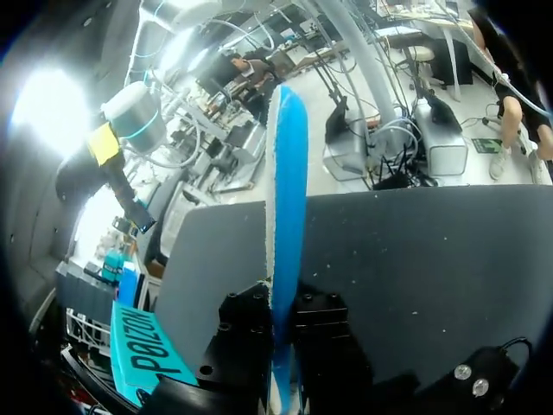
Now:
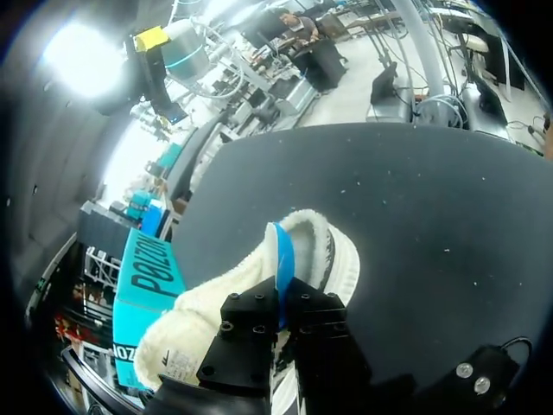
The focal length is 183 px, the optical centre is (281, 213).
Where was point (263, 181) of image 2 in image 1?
[237, 262]
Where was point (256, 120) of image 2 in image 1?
[215, 170]
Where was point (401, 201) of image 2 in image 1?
[369, 277]
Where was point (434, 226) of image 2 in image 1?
[401, 294]
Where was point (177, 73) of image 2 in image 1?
[136, 145]
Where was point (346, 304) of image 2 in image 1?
hidden
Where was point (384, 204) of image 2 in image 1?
[355, 283]
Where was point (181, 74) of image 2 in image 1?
[140, 146]
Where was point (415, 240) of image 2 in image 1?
[385, 310]
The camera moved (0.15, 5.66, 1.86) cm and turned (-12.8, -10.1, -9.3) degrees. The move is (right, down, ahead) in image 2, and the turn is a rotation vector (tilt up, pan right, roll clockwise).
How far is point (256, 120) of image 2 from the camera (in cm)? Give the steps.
Same point in image 1: (215, 170)
Lens distortion: too large to triangulate
Depth by eye: about 249.0 cm
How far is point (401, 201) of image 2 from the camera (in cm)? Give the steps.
Same point in image 1: (369, 277)
Lens distortion: too large to triangulate
Depth by eye: about 13.8 cm
